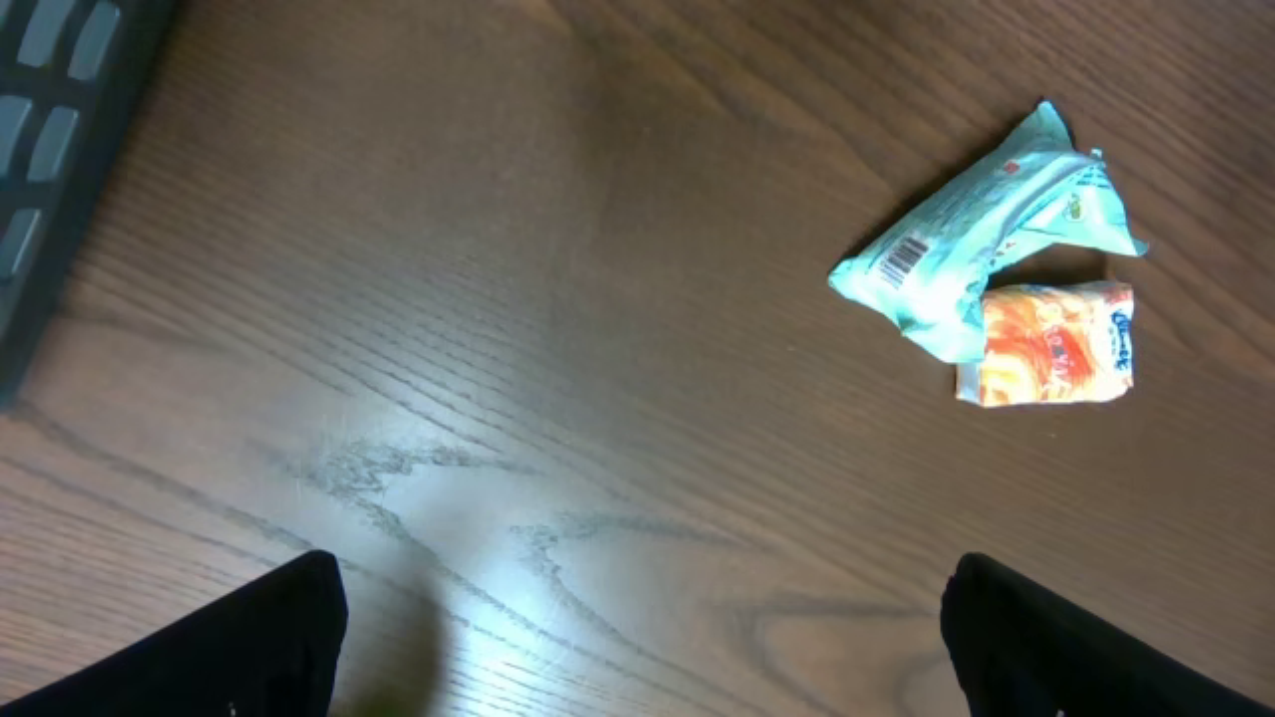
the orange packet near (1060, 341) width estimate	7 cm.
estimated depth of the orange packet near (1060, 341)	29 cm.
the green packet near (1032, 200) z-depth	26 cm.
